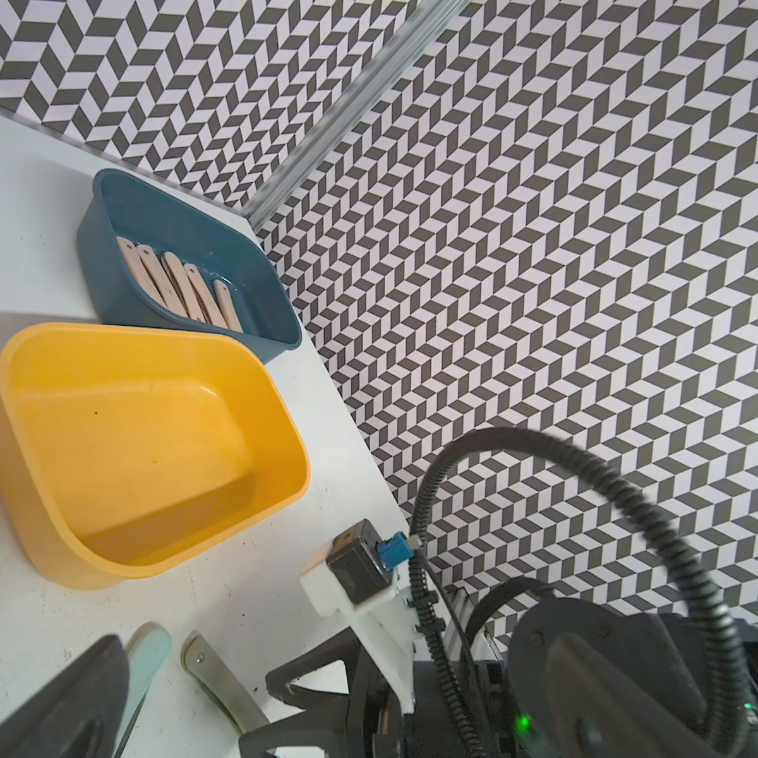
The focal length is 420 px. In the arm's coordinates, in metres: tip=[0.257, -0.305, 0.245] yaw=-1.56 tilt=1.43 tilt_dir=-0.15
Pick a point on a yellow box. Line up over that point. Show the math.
Yellow box: at (145, 446)
Where the gripper would land: below the picture
Gap right in the picture ≈ 0.015 m
Gap up in the picture ≈ 0.221 m
Picture right, in the arm's axes = (cos(yaw), sin(yaw)) = (cos(-1.56), sin(-1.56)) = (0.011, -1.000)
Picture up, in the arm's axes = (-sin(yaw), cos(yaw)) = (1.000, 0.011)
Move = gap right * picture right + gap up * picture up = 0.015 * (0.011, -1.000) + 0.221 * (1.000, 0.011) = (0.221, -0.013) m
Target = tip + move = (0.257, -0.305) + (0.221, -0.013) = (0.478, -0.318) m
Length of the move = sqrt(0.221^2 + (-0.013)^2) = 0.221 m
Lined up before moving (within 0.02 m)? 0.221 >= 0.02, so no
